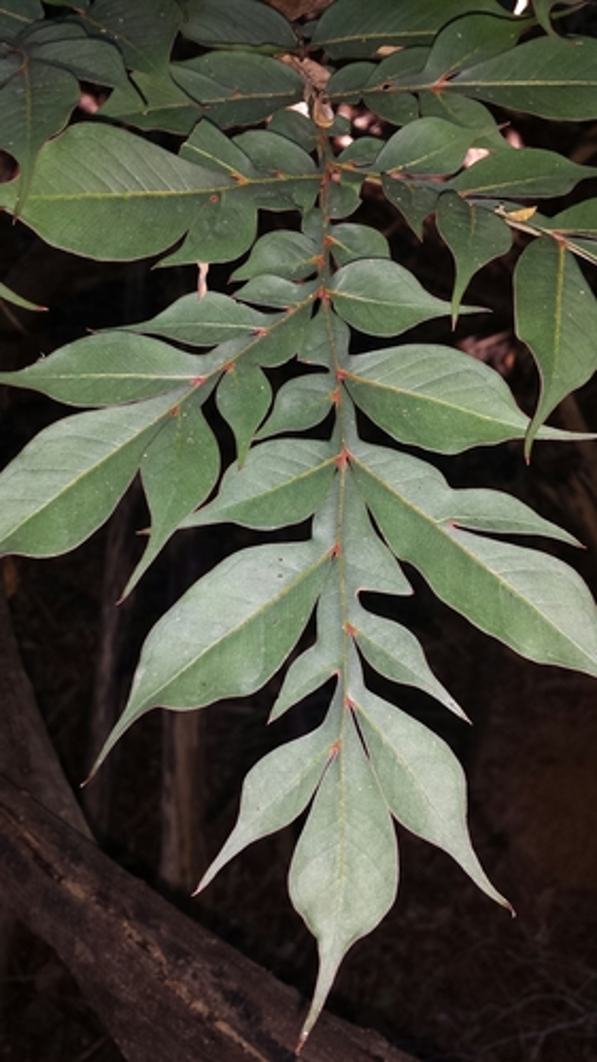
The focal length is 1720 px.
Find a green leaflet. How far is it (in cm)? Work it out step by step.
Location: (345, 861)
Edges: (302, 1039), (349, 712)
Size in pixels = √((349 − 302)² + (1039 − 712)²) = 330 px
Actual size ≈ 9.5 cm
Distance from the camera = focal length × actual size / size in pixels = 1720 × 9.5 / 330 = 49.5 cm
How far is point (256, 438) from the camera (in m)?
0.515
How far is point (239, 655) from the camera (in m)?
0.498
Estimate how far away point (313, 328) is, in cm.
53.4
